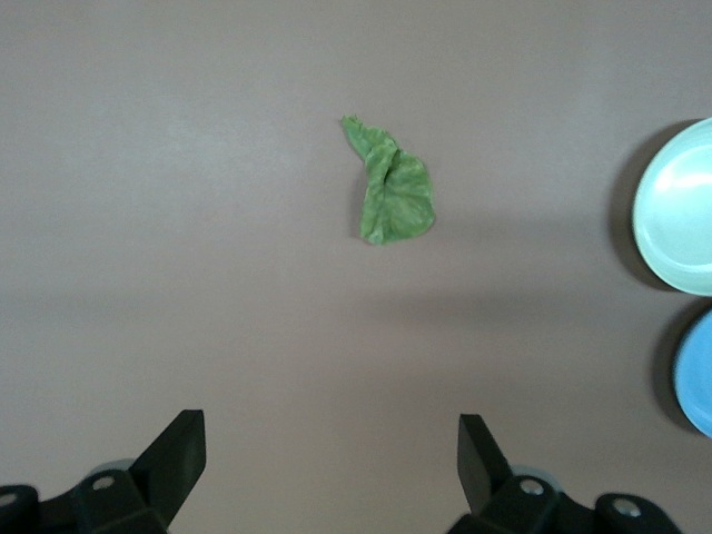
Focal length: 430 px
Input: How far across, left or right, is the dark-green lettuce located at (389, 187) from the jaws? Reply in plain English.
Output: I need to move sideways to line up with the dark-green lettuce located at (389, 187), and the move is 4.4 centimetres to the right.
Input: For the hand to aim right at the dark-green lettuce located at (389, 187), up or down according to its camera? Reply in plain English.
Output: In my own camera frame, to point at the dark-green lettuce located at (389, 187) I have to go up.
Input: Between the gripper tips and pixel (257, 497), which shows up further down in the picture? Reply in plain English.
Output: In the picture, pixel (257, 497) appears further down.
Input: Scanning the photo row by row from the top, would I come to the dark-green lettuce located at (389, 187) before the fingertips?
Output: Yes.
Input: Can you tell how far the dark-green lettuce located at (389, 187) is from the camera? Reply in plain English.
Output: The dark-green lettuce located at (389, 187) has a depth from the camera of 48.1 centimetres.
